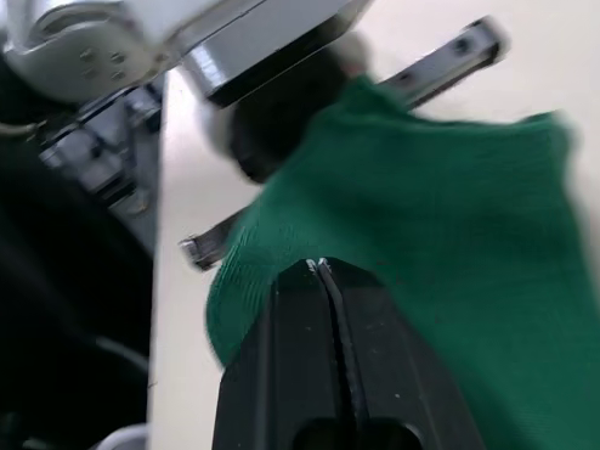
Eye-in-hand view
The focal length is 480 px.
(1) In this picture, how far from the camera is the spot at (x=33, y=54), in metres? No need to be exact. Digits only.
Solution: 0.18
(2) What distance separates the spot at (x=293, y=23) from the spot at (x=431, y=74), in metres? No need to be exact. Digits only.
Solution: 0.05
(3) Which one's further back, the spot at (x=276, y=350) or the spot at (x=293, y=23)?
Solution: spot at (x=293, y=23)
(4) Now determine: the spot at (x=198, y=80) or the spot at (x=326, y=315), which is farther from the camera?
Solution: spot at (x=198, y=80)
